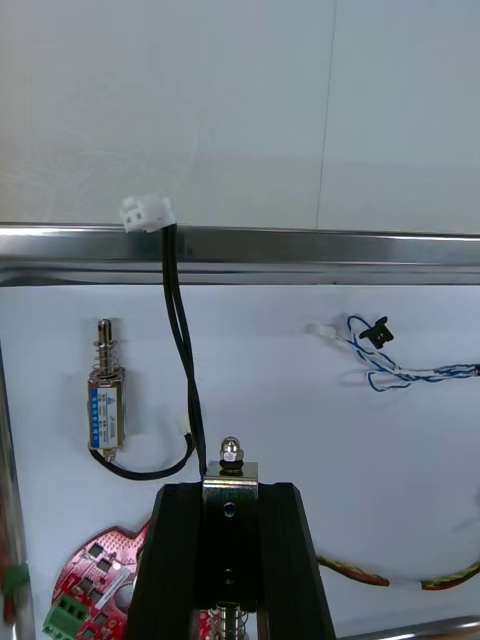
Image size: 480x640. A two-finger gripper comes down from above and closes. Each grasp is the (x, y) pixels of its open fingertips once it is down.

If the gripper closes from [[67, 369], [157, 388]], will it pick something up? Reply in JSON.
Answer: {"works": true}

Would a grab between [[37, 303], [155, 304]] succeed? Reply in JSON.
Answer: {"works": false, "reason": "slips"}

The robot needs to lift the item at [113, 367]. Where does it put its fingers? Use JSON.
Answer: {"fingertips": [[64, 379], [151, 378]]}

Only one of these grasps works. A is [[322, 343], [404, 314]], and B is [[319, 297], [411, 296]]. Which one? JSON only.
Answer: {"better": "A", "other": "slips"}

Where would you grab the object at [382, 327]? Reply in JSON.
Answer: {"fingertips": [[353, 298], [376, 357]]}

